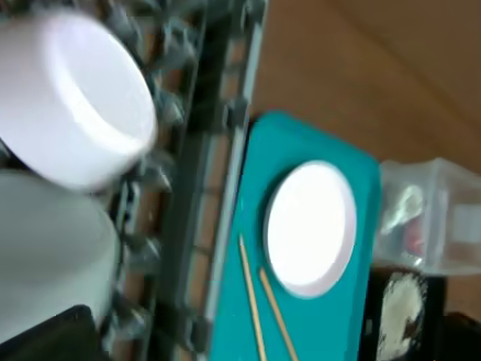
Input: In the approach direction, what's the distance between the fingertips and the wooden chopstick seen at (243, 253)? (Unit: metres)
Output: ~0.291 metres
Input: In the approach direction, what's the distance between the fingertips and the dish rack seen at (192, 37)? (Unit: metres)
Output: ~0.326 metres
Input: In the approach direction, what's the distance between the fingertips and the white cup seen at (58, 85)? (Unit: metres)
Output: ~0.132 metres
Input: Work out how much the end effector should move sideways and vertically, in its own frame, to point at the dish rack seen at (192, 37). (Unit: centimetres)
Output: left 7.7 centimetres and up 5.9 centimetres
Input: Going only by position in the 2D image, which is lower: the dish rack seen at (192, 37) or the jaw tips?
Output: the jaw tips
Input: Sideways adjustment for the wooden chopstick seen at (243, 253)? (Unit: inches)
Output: left 1.2 inches
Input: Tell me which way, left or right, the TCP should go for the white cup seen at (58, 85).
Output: left
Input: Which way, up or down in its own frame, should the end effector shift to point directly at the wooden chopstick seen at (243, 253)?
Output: down
